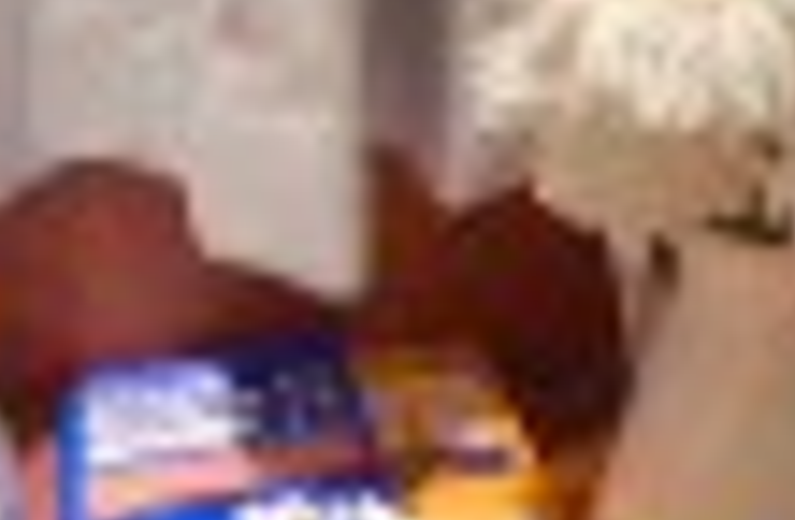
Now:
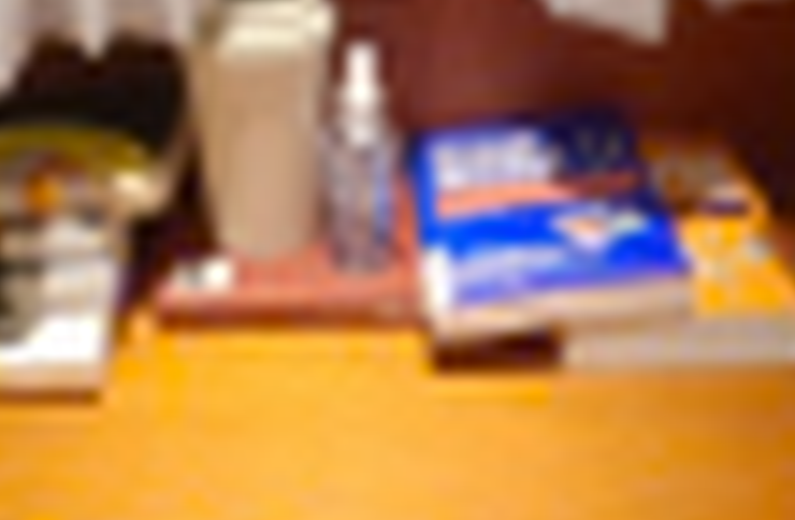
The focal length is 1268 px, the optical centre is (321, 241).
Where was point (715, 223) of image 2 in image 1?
[465, 488]
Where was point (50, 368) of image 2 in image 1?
out of view
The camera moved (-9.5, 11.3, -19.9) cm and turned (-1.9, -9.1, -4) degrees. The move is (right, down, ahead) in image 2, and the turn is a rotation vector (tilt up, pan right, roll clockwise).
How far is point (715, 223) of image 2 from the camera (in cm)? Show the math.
In image 1: (465, 488)
Lens distortion: too large to triangulate
Depth by eye ≈ 75.2 cm
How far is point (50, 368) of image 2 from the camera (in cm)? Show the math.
In image 1: out of view, so can't triangulate
Depth by eye ≈ 69.0 cm
